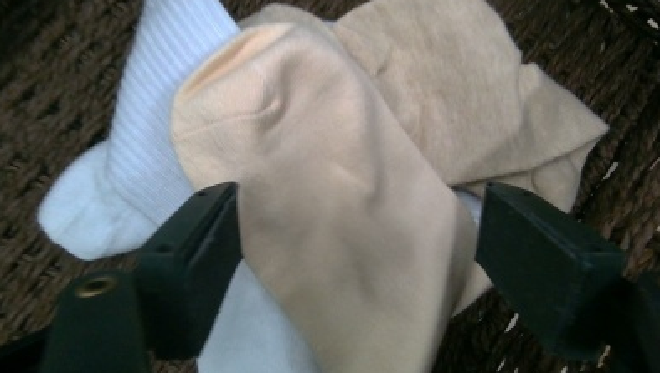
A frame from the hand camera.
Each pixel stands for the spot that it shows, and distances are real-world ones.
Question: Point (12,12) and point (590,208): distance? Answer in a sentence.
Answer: It's about 261 mm.

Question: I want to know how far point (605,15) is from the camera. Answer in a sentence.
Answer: It's 177 mm away.

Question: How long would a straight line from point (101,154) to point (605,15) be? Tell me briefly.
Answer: Around 234 mm.

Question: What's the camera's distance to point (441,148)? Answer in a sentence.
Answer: The camera is 145 mm from point (441,148).

